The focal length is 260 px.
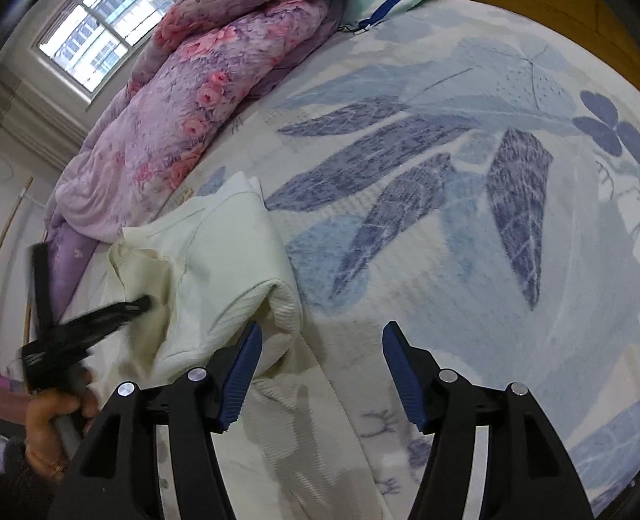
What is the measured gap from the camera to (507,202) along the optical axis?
18.3 centimetres

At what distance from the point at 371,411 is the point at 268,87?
0.54 m

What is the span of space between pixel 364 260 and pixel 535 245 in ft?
0.51

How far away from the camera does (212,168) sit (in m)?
0.39

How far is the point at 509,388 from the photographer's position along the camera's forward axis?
64mm

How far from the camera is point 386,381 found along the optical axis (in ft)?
0.57

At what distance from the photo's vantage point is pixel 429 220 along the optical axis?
0.682ft

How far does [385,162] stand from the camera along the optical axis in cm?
24.9

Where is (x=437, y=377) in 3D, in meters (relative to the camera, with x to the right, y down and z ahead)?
(0.041, 0.041, 0.075)

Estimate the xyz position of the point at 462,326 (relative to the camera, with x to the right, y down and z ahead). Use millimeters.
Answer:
(108, 50, 168)

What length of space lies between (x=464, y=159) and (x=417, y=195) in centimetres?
6.8

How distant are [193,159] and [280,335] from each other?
1.267 ft

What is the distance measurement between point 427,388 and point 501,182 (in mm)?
214

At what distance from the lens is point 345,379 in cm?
18.7

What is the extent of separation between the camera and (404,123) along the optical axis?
0.849 ft

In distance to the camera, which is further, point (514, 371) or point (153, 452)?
point (514, 371)

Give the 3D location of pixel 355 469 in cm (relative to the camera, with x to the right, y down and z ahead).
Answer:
(2.7, 15.9, 14.6)

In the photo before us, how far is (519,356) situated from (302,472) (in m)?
0.19

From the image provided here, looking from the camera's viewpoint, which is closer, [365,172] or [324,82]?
[365,172]

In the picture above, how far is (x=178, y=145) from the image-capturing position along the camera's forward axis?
1.312 feet

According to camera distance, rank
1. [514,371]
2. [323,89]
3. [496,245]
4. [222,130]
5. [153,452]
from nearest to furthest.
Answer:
[153,452]
[514,371]
[496,245]
[323,89]
[222,130]

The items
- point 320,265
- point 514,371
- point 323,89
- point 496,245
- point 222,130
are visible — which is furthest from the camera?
point 222,130
